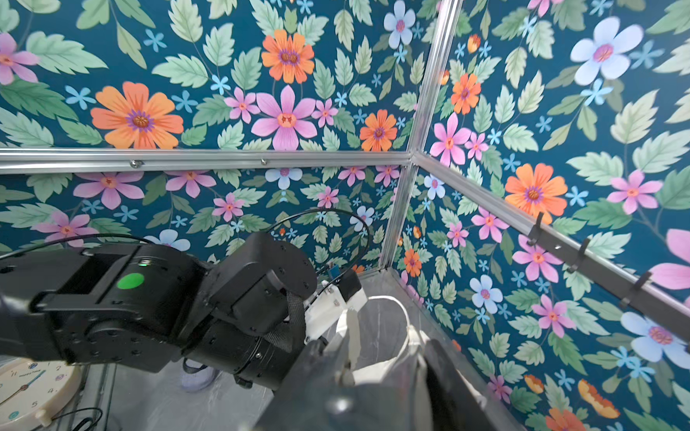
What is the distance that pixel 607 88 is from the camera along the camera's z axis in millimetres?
374

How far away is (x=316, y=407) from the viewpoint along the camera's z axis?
76mm

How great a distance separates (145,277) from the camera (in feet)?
0.690

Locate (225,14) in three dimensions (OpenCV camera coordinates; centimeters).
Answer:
(-19.7, -31.4, 43.9)

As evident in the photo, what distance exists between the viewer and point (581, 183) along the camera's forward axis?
1.389 ft

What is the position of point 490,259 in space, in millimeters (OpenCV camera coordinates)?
(352, 97, 602)

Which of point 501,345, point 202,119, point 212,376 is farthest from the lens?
point 501,345

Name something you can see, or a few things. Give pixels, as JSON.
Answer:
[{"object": "wall clock", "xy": [21, 394]}]

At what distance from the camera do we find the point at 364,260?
36.48 inches

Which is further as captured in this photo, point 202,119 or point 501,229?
point 501,229

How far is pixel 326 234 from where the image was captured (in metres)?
0.790

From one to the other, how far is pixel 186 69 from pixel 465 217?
2.146 ft

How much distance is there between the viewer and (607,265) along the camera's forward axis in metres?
0.388

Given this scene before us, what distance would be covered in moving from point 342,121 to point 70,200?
0.521 m

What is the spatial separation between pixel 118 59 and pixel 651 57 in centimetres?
78.5

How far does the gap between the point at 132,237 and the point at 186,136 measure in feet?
0.734

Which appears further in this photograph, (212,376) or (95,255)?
(212,376)

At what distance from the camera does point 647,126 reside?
34.1cm
